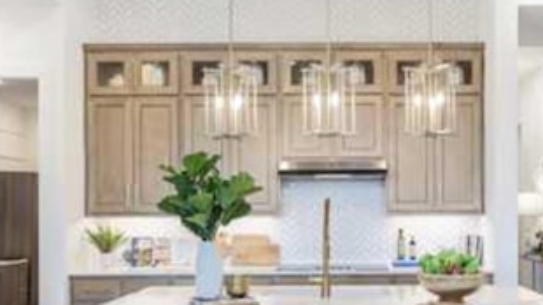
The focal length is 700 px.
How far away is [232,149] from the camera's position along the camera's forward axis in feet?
19.3

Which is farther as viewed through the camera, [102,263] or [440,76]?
[102,263]

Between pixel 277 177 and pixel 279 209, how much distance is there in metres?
0.26

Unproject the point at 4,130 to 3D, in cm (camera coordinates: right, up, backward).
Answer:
(-325, 25, -906)

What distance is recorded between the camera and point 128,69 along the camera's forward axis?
6034 millimetres

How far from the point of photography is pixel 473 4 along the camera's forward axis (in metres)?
6.06

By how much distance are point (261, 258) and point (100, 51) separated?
2.17 m

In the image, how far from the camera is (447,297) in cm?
291

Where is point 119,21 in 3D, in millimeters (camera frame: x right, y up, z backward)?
(-1307, 1129, -6429)

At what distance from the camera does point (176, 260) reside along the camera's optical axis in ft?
20.0

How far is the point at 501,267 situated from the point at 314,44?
2350mm

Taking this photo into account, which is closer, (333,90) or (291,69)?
(333,90)

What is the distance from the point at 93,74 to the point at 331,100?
319 centimetres

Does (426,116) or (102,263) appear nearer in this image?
(426,116)

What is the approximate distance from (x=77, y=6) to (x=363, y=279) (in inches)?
126

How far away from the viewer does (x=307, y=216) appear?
19.9ft

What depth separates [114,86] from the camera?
238 inches

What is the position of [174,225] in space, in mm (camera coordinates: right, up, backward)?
(-827, -630, -6142)

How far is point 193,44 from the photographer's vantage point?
6020 mm

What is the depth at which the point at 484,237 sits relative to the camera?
223 inches

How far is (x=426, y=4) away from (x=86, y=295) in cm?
369
